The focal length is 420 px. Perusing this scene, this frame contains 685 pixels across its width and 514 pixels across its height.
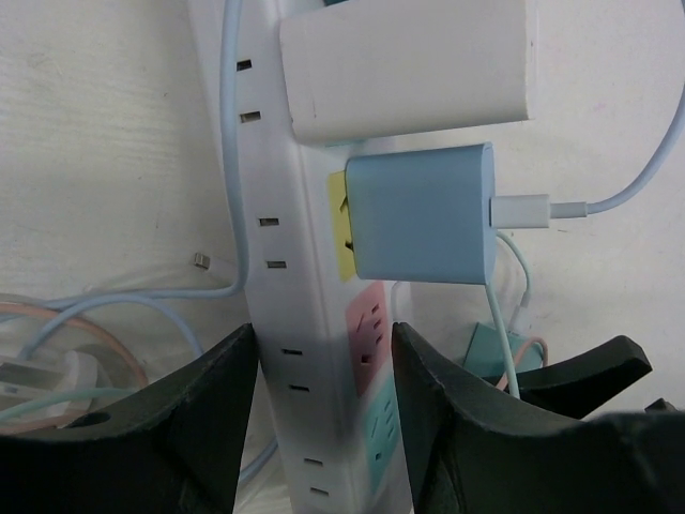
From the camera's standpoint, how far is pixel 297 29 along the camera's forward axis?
9.8 cm

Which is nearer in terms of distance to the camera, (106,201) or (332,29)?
(332,29)

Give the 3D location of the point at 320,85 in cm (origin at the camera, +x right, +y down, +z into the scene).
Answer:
(-0.7, -4.2, 10.0)

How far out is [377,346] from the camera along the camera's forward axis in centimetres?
15.2

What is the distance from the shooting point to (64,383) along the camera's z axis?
15.2 centimetres

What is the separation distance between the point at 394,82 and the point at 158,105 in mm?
100

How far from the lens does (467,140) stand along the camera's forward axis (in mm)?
222

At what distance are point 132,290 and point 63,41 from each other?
0.087m

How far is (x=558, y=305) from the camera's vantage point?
0.285 m

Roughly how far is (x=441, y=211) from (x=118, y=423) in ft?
0.298

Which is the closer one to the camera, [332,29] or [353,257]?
[332,29]

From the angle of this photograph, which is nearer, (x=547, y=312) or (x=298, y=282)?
(x=298, y=282)

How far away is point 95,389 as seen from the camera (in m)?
0.157

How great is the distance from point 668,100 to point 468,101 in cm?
31.3

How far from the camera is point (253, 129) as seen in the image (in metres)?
0.109

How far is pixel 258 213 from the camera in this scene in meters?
0.116

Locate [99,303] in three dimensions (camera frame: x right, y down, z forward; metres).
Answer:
(-0.093, 0.016, 0.153)

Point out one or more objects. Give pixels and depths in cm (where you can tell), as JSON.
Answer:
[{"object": "white USB cable", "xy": [535, 209]}, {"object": "larger white plug cube", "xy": [407, 70], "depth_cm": 9.1}, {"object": "pale blue plastic plug cube", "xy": [420, 214], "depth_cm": 12.1}, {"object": "white bench", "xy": [108, 129], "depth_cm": 14.5}]
